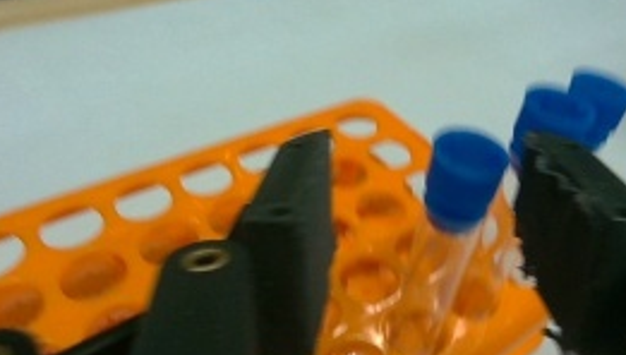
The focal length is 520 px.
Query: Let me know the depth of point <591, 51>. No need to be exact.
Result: 39 centimetres
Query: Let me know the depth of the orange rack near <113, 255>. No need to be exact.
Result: 17 centimetres
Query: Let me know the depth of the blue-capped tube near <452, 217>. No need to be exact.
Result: 11 centimetres
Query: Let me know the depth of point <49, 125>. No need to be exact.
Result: 29 centimetres
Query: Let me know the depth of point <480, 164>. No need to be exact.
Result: 10 centimetres
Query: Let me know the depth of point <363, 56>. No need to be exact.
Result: 36 centimetres
